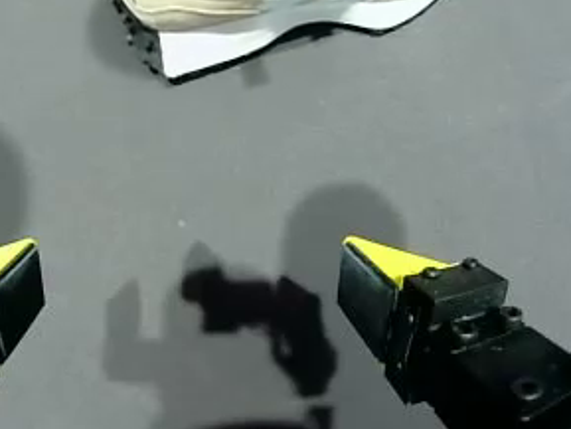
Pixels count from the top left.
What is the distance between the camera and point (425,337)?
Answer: 8.5cm.
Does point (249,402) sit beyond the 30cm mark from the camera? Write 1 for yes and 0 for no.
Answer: 0
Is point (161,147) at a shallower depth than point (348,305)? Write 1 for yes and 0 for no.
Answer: 0
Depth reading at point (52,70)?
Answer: 26.7cm.
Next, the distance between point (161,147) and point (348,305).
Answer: 18.5cm.
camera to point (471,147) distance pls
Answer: 27.0cm.
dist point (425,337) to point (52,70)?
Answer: 30.5cm.
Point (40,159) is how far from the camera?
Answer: 25.8cm.
